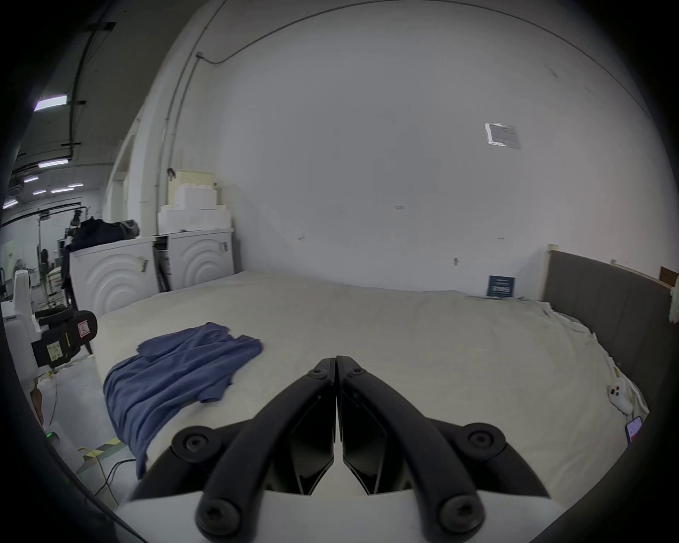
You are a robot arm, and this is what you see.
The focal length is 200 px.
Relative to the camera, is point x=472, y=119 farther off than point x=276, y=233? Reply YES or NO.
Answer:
NO
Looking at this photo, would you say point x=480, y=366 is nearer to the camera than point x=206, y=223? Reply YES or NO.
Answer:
YES
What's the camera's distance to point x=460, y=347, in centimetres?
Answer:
Depth: 49.7 cm.
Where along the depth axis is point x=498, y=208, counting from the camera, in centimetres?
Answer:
Around 85.9 cm.
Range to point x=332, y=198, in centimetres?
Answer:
Close to 120.0 cm.
